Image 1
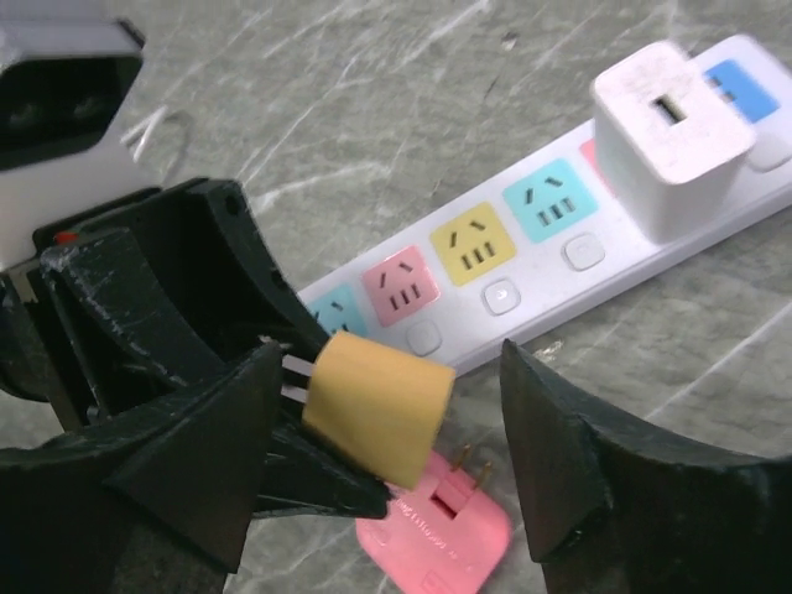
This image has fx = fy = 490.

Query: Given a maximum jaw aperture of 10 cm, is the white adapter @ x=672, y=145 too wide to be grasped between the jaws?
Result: No
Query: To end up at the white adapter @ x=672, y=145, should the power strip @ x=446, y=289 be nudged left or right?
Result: Right
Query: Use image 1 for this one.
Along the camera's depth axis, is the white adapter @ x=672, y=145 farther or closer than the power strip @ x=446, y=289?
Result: Closer
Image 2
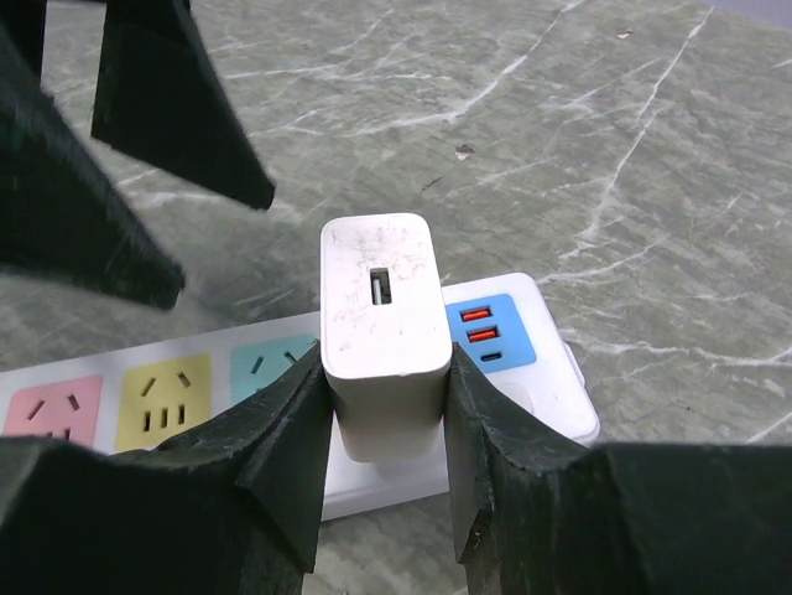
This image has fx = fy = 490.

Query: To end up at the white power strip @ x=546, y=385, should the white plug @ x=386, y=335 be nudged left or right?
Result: Right
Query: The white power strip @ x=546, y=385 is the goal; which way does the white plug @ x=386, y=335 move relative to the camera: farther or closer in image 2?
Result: Farther
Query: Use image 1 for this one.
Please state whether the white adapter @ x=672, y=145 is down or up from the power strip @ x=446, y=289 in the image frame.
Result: Up
